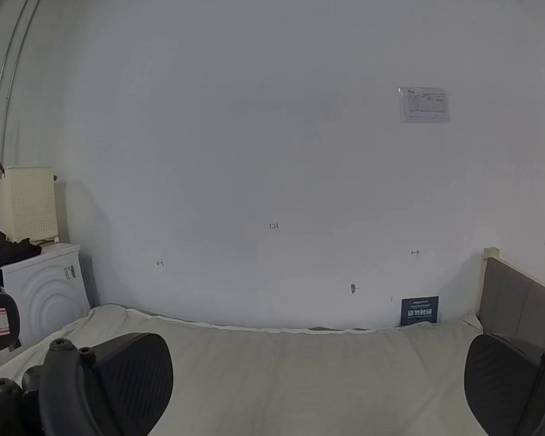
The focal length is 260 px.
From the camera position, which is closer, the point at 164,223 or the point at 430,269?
the point at 430,269

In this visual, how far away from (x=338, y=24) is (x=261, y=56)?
385 mm

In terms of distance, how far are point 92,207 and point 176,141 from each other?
30.11 inches

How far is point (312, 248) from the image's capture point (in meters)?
1.109

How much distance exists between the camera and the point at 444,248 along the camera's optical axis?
3.170ft

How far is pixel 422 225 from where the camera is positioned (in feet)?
3.228

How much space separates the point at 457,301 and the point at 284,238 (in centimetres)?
85.8

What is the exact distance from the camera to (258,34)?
3.436 ft

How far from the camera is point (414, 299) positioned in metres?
1.019

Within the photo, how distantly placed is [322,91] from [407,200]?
0.591 m

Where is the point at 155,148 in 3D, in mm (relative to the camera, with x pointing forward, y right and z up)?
(1246, -604, 345)

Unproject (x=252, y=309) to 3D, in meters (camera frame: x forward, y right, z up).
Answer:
(1.205, -0.105, -0.428)

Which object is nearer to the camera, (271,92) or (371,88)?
(371,88)

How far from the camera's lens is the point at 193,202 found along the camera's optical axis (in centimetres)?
122.3

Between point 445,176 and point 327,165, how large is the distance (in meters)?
0.512

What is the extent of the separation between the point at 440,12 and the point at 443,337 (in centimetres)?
149.6

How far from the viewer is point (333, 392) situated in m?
0.676

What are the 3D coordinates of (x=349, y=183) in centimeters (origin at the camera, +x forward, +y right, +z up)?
(104.3, 31.4, 14.0)

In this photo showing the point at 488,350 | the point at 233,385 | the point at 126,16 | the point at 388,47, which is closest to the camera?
the point at 488,350

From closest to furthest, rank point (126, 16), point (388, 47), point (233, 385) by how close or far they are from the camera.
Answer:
point (233, 385) < point (388, 47) < point (126, 16)

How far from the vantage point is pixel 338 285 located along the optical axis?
1097 millimetres

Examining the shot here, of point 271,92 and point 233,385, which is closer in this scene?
point 233,385

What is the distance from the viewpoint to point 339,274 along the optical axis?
3.584 feet
